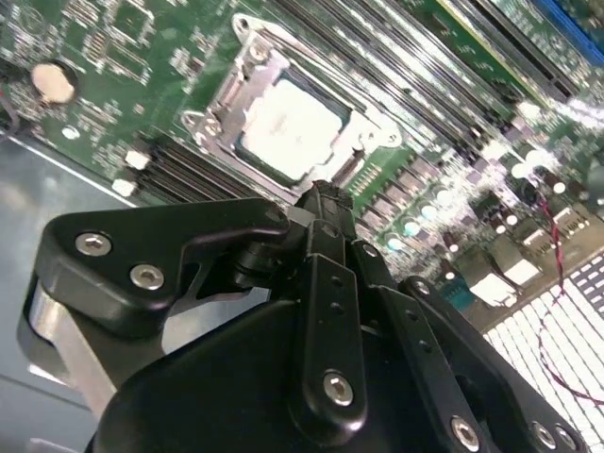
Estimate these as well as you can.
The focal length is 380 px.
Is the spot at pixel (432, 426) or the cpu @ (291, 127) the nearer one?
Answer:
spot at pixel (432, 426)
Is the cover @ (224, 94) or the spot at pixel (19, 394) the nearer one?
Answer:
cover @ (224, 94)
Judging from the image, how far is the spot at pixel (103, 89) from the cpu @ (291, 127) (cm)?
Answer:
10.1
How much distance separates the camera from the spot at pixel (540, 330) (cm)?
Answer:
19.7
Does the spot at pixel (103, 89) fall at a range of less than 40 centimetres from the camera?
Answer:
yes
